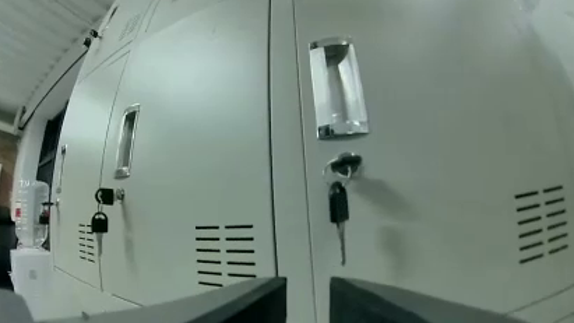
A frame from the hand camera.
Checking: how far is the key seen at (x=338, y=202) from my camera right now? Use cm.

I'd estimate 15.5 cm.

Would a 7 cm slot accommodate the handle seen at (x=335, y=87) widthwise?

Yep.

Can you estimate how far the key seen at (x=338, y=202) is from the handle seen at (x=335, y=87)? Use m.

About 0.104 m, straight-line.

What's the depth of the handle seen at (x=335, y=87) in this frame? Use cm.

18.4 cm or so.

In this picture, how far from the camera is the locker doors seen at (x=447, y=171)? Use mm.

151 mm.

